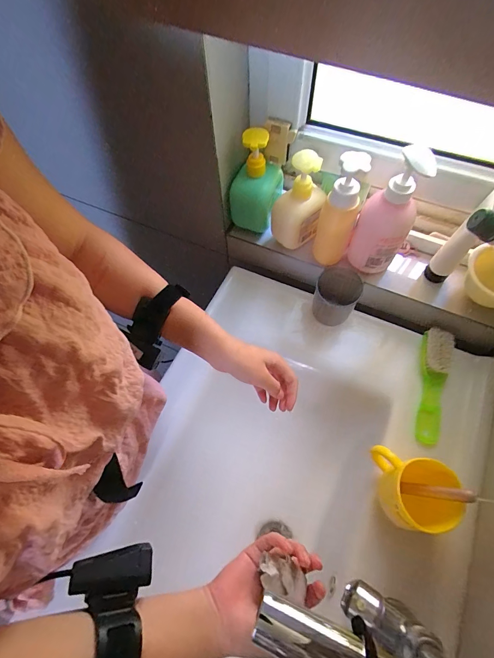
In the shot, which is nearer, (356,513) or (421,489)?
(421,489)

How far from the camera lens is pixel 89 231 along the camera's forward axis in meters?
0.345

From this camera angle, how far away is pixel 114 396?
0.872 feet

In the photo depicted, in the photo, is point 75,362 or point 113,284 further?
point 113,284

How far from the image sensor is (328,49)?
0.713 ft

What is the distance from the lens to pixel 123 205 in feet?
2.288

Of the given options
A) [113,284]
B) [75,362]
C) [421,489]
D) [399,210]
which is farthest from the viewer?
[399,210]

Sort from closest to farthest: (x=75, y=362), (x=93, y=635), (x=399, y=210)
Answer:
1. (x=75, y=362)
2. (x=93, y=635)
3. (x=399, y=210)

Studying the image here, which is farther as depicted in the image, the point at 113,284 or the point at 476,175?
the point at 476,175

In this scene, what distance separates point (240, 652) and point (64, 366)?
0.310m

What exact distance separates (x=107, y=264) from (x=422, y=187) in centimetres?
45.2

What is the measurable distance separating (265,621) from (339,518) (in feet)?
1.256

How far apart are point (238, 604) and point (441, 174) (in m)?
0.573

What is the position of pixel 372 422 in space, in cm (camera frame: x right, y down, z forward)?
(20.7, 15.4, 53.7)

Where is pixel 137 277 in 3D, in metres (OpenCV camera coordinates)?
(-0.126, -0.060, 0.374)

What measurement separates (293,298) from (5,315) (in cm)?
47.8

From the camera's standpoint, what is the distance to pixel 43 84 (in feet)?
1.696

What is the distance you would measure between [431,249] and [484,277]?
0.108m

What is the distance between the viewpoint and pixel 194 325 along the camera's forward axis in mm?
387

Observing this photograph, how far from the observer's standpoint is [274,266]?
2.066 feet

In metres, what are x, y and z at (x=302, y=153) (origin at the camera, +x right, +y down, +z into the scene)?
(0.080, -0.252, 0.467)

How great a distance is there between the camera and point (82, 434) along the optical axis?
0.813 ft

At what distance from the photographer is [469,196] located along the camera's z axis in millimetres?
474
